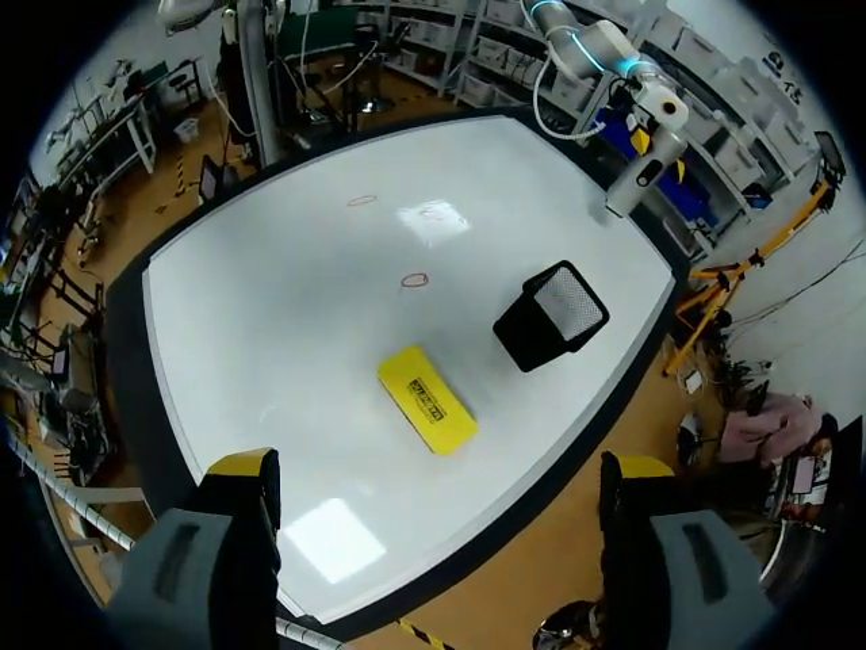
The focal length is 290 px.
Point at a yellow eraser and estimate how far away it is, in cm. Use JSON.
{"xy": [410, 378], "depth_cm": 27.3}
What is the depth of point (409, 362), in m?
0.279
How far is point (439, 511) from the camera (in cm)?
25.1
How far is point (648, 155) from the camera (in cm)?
26.5
